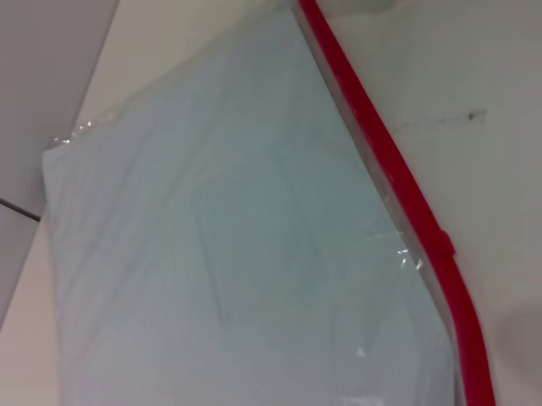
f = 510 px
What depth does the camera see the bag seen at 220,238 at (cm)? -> ~30.4 cm.
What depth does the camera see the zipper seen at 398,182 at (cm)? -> ~26.2 cm.
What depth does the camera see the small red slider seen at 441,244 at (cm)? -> ~23.9 cm.
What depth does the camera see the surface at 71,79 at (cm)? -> ~42.1 cm.
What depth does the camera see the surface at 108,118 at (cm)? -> ~40.7 cm.
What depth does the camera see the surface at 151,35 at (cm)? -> ~42.9 cm.
